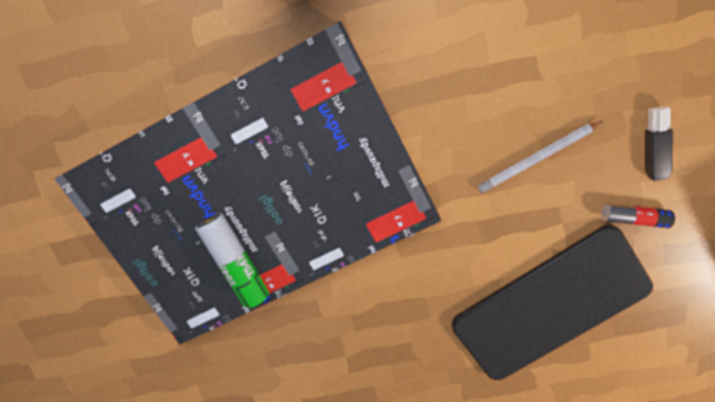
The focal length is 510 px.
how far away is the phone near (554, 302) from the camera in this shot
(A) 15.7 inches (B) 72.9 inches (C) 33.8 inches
(A)

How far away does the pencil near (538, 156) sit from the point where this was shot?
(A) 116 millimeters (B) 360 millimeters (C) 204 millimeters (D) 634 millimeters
(B)

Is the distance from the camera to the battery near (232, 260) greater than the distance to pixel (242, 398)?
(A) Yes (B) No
(B)

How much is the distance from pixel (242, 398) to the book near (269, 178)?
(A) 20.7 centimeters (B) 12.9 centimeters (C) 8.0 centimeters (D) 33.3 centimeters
(A)

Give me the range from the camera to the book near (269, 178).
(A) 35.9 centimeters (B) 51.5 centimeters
(A)

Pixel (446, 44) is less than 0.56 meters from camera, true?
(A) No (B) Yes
(B)

